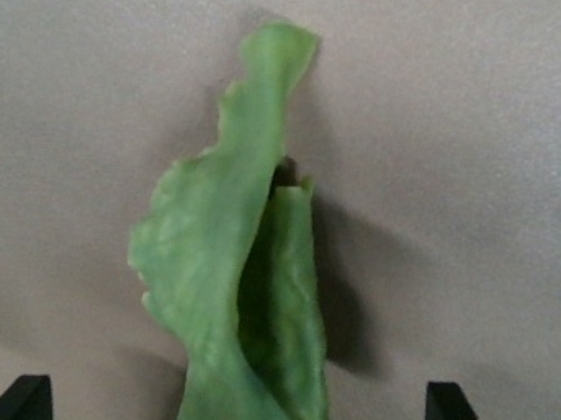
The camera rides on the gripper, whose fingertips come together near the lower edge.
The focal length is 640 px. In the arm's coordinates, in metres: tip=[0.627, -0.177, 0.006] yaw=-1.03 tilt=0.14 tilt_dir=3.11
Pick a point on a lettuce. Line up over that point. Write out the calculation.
Lettuce: at (251, 379)
Spot straight below the gripper: (240, 411)
Gap right in the picture: about 0.007 m
Gap up in the picture: about 0.025 m
Picture right, in the arm's axes = (cos(yaw), sin(yaw)) = (cos(-1.03), sin(-1.03)) = (0.515, -0.857)
Picture up, in the arm's axes = (-sin(yaw), cos(yaw)) = (0.857, 0.515)
Move = gap right * picture right + gap up * picture up = 0.007 * (0.515, -0.857) + 0.025 * (0.857, 0.515) = (0.025, 0.007) m
New position = tip + move = (0.627, -0.177) + (0.025, 0.007) = (0.652, -0.170) m
Length of the move = sqrt(0.025^2 + 0.007^2) = 0.026 m
Lined up before moving (within 0.02 m)? 0.026 >= 0.02, so no
